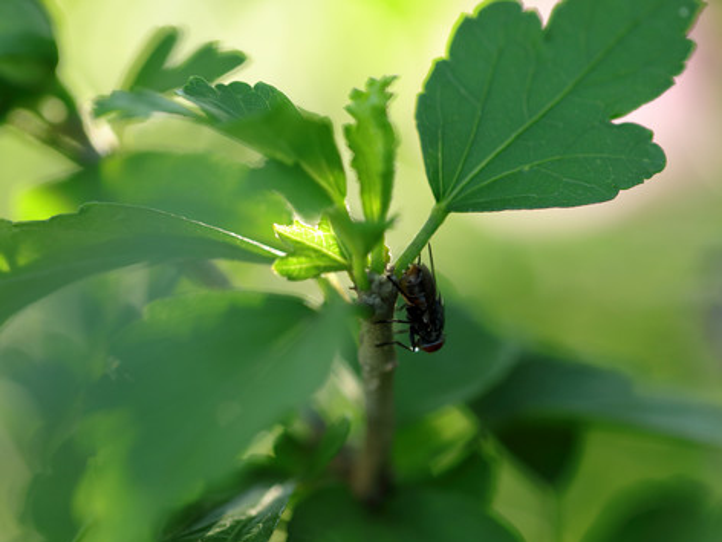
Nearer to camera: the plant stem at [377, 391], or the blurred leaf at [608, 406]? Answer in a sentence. Weighing the plant stem at [377, 391] against the blurred leaf at [608, 406] for camera distance, the nearer is the plant stem.
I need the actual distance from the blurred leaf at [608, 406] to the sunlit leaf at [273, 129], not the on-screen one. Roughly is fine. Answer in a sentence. The distance from the blurred leaf at [608, 406] to the sunlit leaf at [273, 129] is 6 cm.
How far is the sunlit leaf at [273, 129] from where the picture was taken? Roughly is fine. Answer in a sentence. The sunlit leaf at [273, 129] sits 9 cm from the camera.
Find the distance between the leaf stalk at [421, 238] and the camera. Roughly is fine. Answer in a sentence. The depth of the leaf stalk at [421, 238] is 9 cm.
